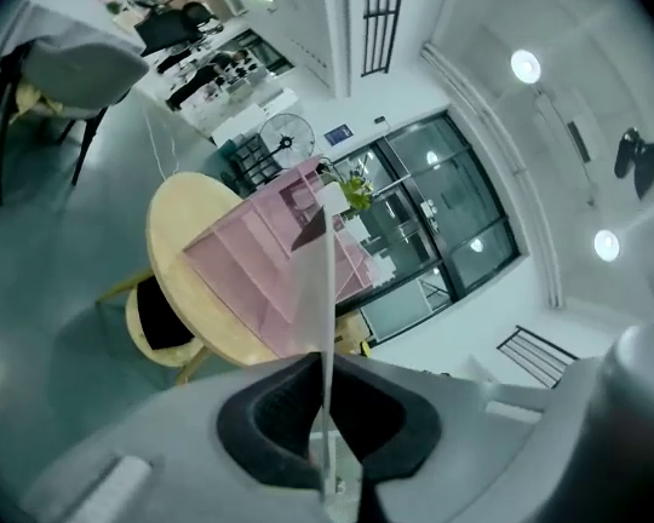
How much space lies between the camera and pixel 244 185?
264.1 centimetres

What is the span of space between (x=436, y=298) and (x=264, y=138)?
4.222 meters

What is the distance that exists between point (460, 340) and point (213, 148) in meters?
5.665

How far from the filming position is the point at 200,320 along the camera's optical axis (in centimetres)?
24.4

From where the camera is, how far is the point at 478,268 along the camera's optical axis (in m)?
3.182

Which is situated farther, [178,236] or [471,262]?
[471,262]

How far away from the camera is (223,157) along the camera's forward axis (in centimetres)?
261.2

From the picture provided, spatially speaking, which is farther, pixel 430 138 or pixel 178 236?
pixel 430 138

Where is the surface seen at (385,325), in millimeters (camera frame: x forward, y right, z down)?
(3390, 1156, 1243)

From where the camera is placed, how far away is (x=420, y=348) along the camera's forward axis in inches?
119.98

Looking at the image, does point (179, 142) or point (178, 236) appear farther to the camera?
point (179, 142)

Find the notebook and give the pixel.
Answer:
(326, 322)

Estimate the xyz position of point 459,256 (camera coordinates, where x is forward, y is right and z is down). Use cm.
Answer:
(319.6, 262.7, -11.7)

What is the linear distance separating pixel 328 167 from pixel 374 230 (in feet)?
4.457

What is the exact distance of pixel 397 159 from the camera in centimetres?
305.4

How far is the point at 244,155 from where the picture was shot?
278.6cm

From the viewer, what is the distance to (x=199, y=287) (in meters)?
0.274

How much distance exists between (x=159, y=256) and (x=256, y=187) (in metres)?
3.081
